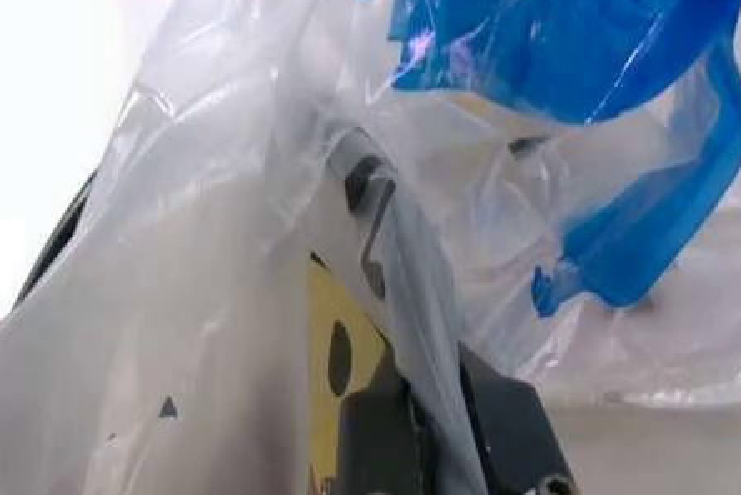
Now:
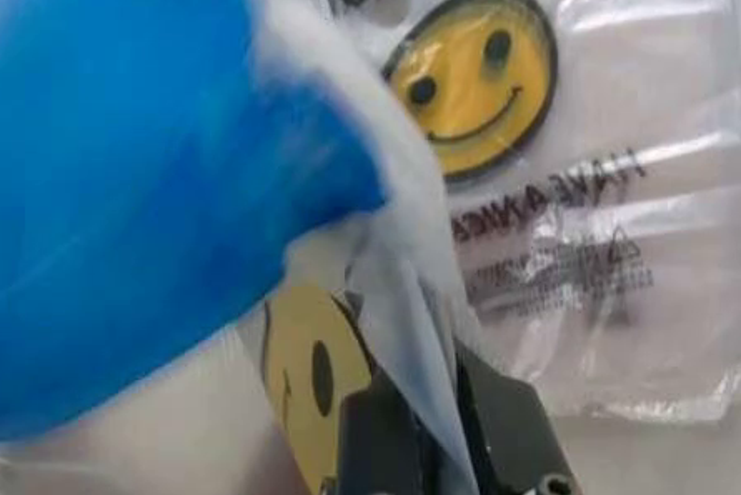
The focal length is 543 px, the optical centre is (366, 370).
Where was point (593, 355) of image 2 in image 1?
[614, 341]
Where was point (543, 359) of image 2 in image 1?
[561, 346]
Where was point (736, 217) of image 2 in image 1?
out of view
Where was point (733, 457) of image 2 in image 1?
out of view
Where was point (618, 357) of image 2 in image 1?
[640, 342]
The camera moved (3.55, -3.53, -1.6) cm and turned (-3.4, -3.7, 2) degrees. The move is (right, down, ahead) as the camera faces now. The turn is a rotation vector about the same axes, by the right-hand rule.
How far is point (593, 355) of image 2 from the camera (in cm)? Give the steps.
Match in image 1: (614, 341)
Lens distortion: small
Corrected for the turn = (614, 341) rotated by (3.4, 3.7, -2) degrees = (657, 297)
Shift in x = 657 - 593 = 64 px
Pixels from centre = 657 - 366 = 291 px
Depth = (focal length * move right - pixels from centre * move ahead) / shift = (543 * 3.55 - 291 * (-1.6)) / 64 = (1927.65 - (-465.6)) / 64 = 2393.25 / 64 = 37.4 cm
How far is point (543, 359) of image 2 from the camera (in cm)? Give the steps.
Match in image 1: (561, 346)
Lens distortion: small
Corrected for the turn = (561, 346) rotated by (3.4, 3.7, -2) degrees = (601, 305)
Shift in x = 601 - 543 = 58 px
Pixels from centre = 601 - 366 = 235 px
Depth = (focal length * move right - pixels from centre * move ahead) / shift = (543 * 3.55 - 235 * (-1.6)) / 58 = (1927.65 - (-376)) / 58 = 2303.65 / 58 = 39.7 cm
